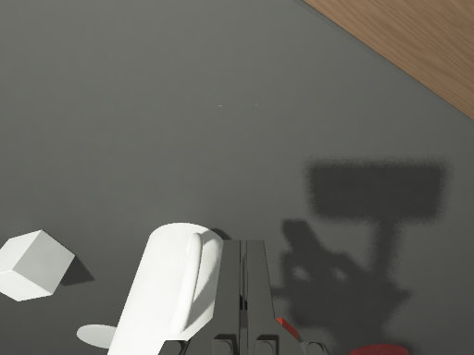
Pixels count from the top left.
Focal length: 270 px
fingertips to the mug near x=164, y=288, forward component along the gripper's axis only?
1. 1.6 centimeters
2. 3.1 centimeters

2. 3.1 centimeters

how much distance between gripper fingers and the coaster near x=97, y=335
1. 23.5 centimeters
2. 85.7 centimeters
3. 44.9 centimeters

3. 44.9 centimeters

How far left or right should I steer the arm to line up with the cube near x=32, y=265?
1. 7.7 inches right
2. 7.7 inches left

2. 7.7 inches left

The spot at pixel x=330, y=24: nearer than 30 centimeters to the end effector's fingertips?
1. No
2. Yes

2. Yes

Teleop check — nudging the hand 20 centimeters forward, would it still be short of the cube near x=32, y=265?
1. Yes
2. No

2. No

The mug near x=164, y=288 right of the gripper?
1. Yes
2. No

2. No

